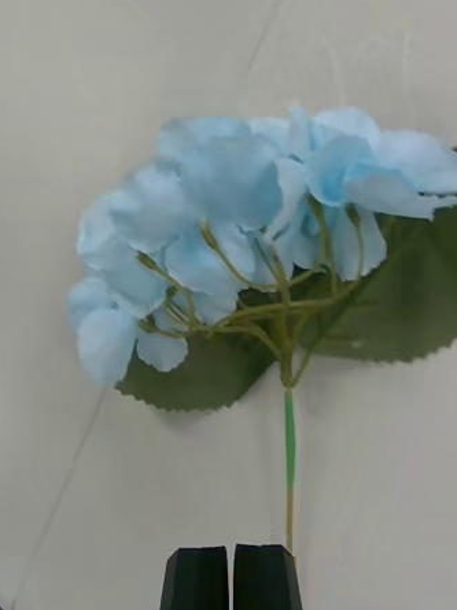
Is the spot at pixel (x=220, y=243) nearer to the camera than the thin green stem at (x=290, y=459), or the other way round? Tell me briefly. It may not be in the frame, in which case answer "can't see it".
The spot at pixel (x=220, y=243), by the look of it.
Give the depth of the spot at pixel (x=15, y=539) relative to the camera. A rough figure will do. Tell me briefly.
13 inches from the camera.
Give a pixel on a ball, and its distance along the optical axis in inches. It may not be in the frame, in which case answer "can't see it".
can't see it
